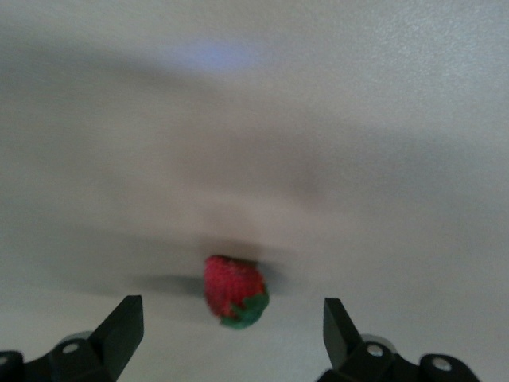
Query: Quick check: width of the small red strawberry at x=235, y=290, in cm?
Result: Somewhere near 3.3 cm.
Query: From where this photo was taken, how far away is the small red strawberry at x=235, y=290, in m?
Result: That's 0.156 m.
